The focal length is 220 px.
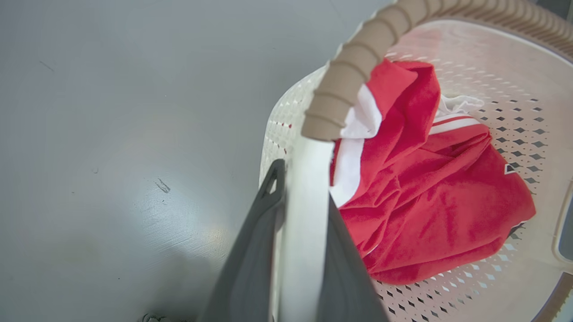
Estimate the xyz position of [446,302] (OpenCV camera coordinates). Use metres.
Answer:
(0.152, 0.140, 0.196)

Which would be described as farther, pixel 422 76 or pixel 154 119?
pixel 154 119

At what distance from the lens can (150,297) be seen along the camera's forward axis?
0.668ft

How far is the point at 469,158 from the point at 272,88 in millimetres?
192

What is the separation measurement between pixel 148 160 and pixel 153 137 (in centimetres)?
2.1

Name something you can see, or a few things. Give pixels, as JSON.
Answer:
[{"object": "white side handle", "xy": [309, 232]}]

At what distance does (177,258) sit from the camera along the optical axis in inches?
8.23

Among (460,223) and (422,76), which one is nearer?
(422,76)

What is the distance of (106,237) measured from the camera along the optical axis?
0.609 feet

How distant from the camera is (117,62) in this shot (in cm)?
16.4

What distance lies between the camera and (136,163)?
18.3 centimetres

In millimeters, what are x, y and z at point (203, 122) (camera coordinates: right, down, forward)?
(-71, -27, 193)

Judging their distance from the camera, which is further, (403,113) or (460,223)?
(460,223)

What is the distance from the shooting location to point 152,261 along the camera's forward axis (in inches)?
7.92

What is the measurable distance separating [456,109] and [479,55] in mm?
91

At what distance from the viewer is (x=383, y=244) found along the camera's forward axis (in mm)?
190

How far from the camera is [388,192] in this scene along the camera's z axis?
14.4 cm

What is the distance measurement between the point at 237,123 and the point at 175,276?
6.34 inches
